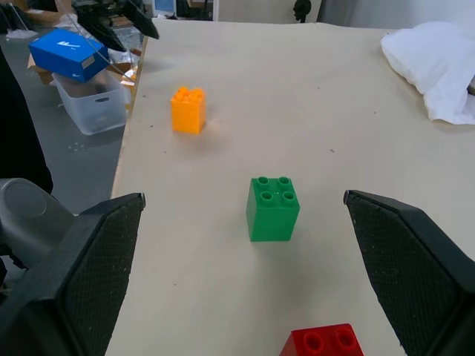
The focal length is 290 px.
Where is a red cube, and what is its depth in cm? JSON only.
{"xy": [335, 340], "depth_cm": 13.7}
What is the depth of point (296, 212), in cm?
20.8
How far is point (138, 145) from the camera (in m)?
0.305
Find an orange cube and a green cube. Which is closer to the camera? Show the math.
Orange cube: pixel (188, 105), depth ≈ 30.9 cm
Green cube: pixel (272, 209), depth ≈ 20.5 cm
Depths: 20.5 < 30.9
Closer: green cube
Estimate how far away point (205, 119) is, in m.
0.352
